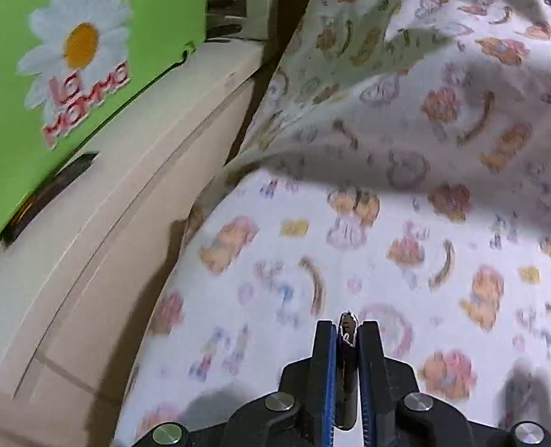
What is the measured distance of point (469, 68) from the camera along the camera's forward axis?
0.178 m

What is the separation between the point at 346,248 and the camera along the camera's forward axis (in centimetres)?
22.5

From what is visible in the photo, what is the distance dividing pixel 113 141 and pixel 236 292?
175 millimetres

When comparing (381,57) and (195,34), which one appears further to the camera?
(195,34)

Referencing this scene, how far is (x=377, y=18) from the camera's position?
29.5 cm

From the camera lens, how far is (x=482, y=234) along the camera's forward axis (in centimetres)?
22.8

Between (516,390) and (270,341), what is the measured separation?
143mm

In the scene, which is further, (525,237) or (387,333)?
(525,237)

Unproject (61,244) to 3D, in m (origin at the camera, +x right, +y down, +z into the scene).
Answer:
(-0.145, 0.012, 0.212)

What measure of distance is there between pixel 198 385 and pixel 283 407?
11.6cm

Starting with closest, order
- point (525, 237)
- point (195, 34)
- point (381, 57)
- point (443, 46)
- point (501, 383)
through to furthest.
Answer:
point (501, 383) < point (443, 46) < point (525, 237) < point (381, 57) < point (195, 34)

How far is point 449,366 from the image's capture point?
0.168 m

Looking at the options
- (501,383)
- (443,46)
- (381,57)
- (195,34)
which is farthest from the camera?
(195,34)

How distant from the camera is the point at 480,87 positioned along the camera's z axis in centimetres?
18.0

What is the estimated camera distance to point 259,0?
368 mm

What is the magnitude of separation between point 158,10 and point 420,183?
0.277 meters

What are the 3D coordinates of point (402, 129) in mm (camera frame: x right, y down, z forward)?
(77, -60, 209)

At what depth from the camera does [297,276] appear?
21.3 cm

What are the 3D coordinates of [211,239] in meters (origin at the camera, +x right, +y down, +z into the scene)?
(-0.042, 0.010, 0.233)

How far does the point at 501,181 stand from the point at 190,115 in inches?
10.34

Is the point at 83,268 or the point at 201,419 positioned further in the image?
the point at 83,268

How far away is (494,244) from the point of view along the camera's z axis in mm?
221

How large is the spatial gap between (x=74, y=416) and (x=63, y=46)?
0.269m
